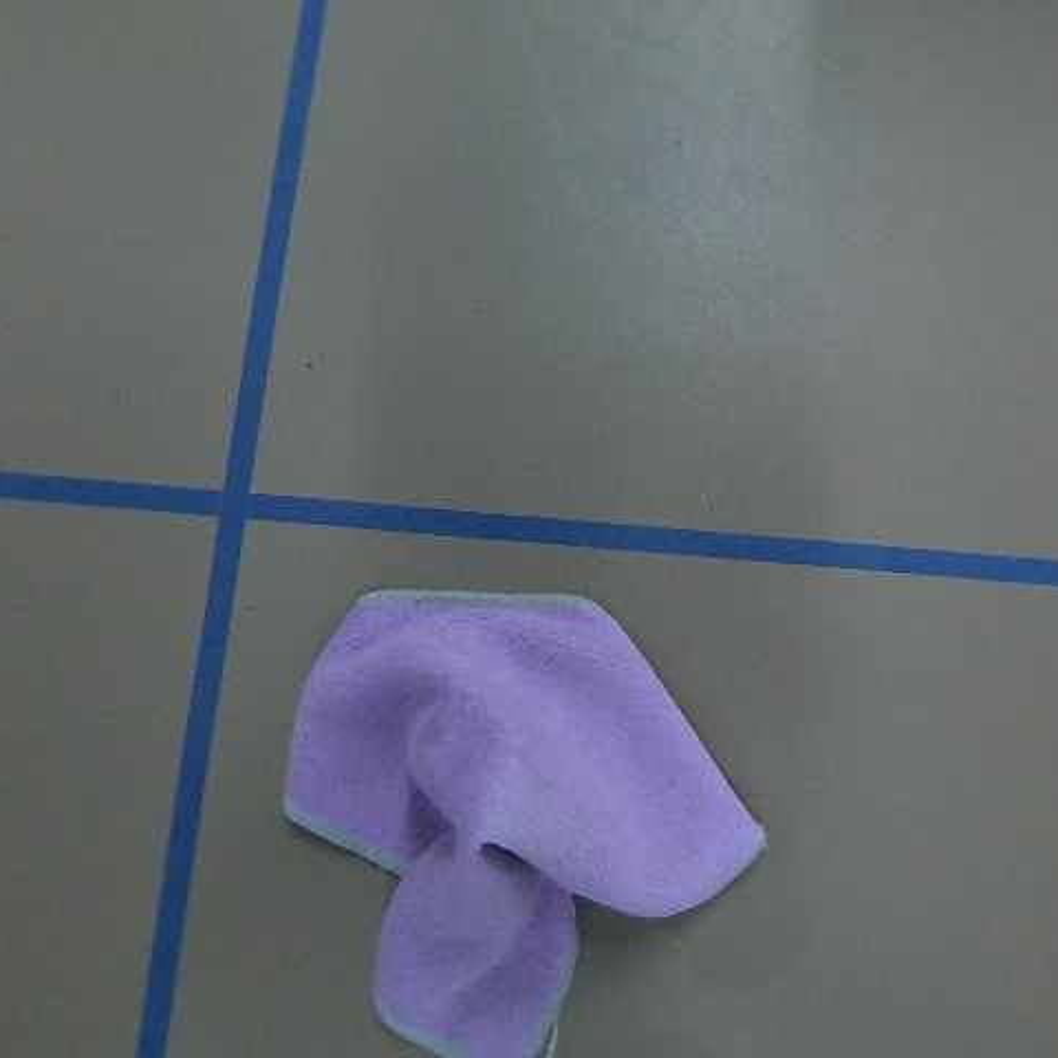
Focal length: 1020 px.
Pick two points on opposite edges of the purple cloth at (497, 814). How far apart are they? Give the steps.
True size ≈ 14.0 cm
Edge pixels: (356, 607), (575, 928)
Apparent size = √((575 − 356)² + (928 − 607)²) = 389 px
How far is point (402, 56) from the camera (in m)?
0.419
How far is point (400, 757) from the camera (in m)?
0.363
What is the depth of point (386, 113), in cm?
41.5
